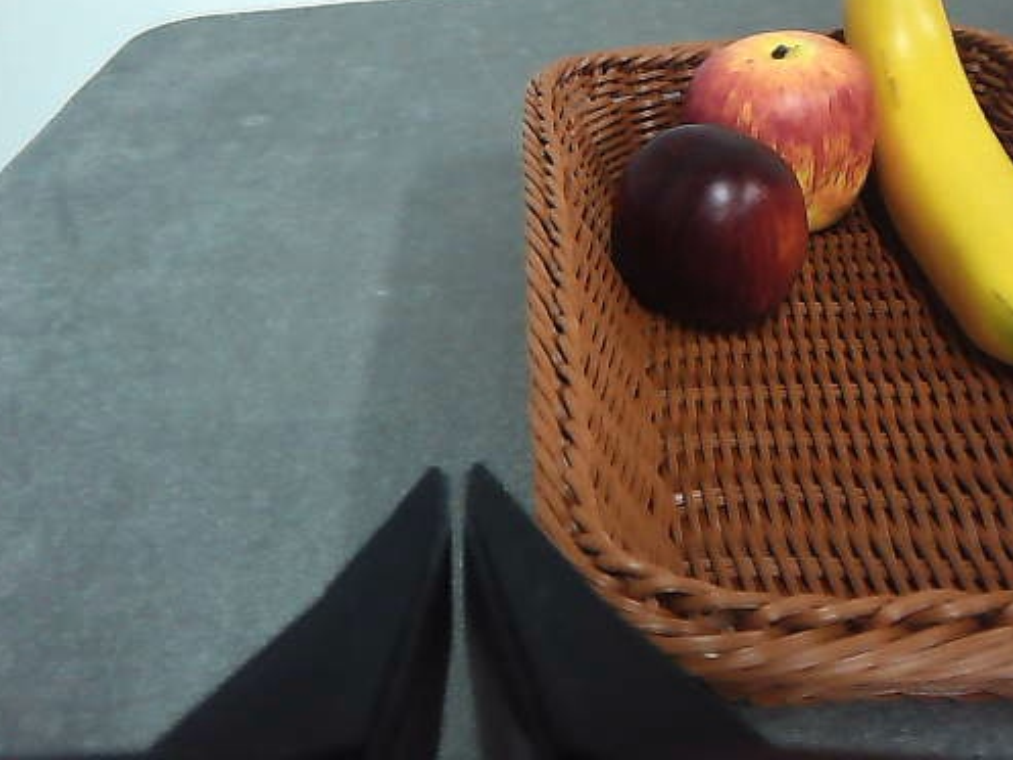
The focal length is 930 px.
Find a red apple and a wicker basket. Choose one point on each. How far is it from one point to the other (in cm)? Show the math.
Red apple: pixel (785, 117), depth ≈ 32.0 cm
Wicker basket: pixel (609, 536), depth ≈ 18.5 cm
Gap across the image ≈ 13.4 cm
Depth gap = 32.0 - 18.5 = 13.5 cm
Distance = √(gap across the image² + depth gap²) = √(13.4² + 13.5²) = 19.0 cm
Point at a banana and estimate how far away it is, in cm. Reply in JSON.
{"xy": [954, 168], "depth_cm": 31.1}
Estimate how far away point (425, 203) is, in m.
0.432
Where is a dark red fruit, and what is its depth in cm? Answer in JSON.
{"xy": [709, 223], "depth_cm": 28.7}
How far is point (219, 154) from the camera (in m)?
0.499
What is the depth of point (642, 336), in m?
0.309
